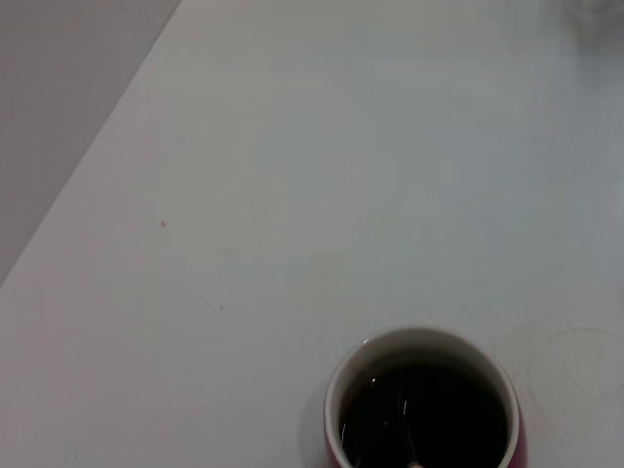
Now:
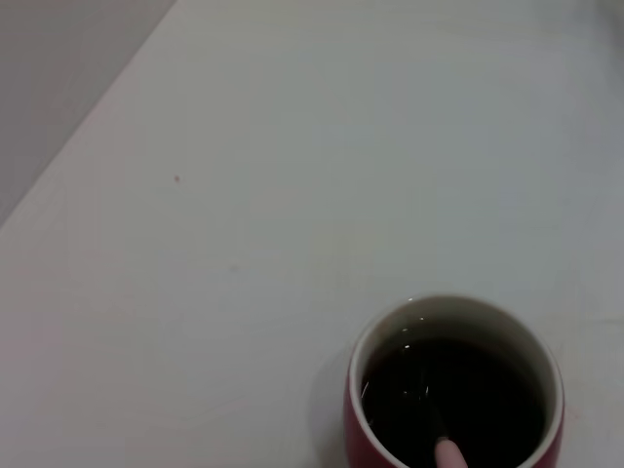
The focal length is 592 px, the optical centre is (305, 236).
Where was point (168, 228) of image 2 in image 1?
[157, 275]
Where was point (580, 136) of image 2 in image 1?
[539, 148]
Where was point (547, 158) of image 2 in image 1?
[509, 173]
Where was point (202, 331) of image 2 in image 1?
[196, 373]
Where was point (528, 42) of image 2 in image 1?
[485, 59]
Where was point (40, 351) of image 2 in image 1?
[46, 406]
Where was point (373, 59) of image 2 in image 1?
[340, 90]
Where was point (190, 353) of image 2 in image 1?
[186, 396]
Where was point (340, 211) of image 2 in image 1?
[318, 243]
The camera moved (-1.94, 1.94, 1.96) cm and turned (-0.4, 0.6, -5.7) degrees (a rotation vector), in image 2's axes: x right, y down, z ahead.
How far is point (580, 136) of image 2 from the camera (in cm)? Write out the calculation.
Same point in image 1: (539, 148)
Lens distortion: small
With the camera's turn undone = (539, 148) rotated by (0.4, -0.6, 5.7) degrees = (540, 167)
Parallax in x = 540 - 580 = -40 px
Pixels from centre = 540 - 305 = 235 px
Depth = (focal length * move right - pixels from centre * move ahead) / parallax = (592 * (-1.94) - 235 * 1.96) / (-40) = (-1148.48 - 460.6) / (-40) = -1609.08 / (-40) = 40.2 cm
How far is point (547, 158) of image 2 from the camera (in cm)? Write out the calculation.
Same point in image 1: (509, 173)
Lens distortion: small
With the camera's turn undone = (509, 173) rotated by (0.4, -0.6, 5.7) degrees = (508, 189)
Parallax in x = 508 - 547 = -39 px
Pixels from centre = 508 - 305 = 203 px
Depth = (focal length * move right - pixels from centre * move ahead) / parallax = (592 * (-1.94) - 203 * 1.96) / (-39) = (-1148.48 - 397.88) / (-39) = -1546.36 / (-39) = 39.7 cm
